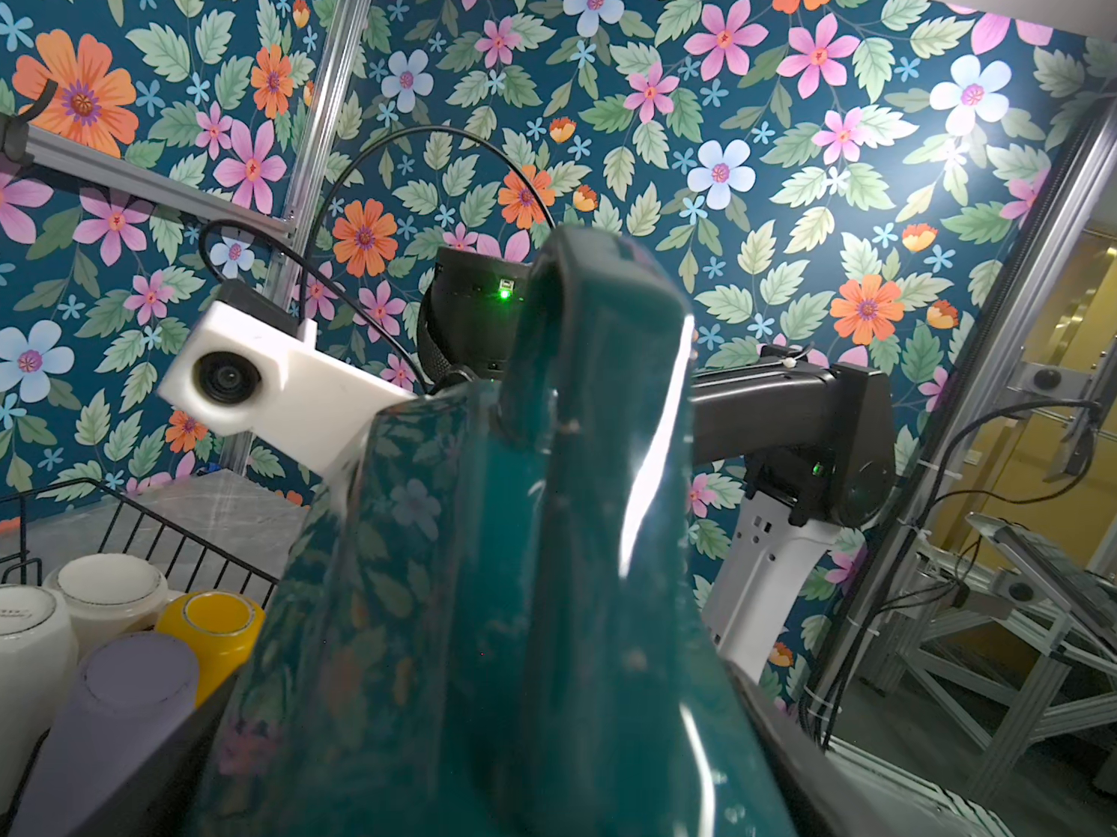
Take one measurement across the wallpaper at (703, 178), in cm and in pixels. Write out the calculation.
Actual span ≈ 95.9 cm
Edge pixels: (352, 89), (1004, 255)
Apparent span = sqrt((1004 - 352)^2 + (255 - 89)^2) = 673 px
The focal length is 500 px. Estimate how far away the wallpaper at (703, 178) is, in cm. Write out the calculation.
Distance from the camera = focal length * actual span / apparent span = 500 * 95.9 / 673 = 71.2 cm
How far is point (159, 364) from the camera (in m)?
0.72
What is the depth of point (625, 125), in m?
0.74
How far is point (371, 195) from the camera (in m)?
0.83
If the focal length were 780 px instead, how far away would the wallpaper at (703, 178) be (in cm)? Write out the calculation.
Distance from the camera = focal length * actual span / apparent span = 780 * 95.9 / 673 = 111.1 cm
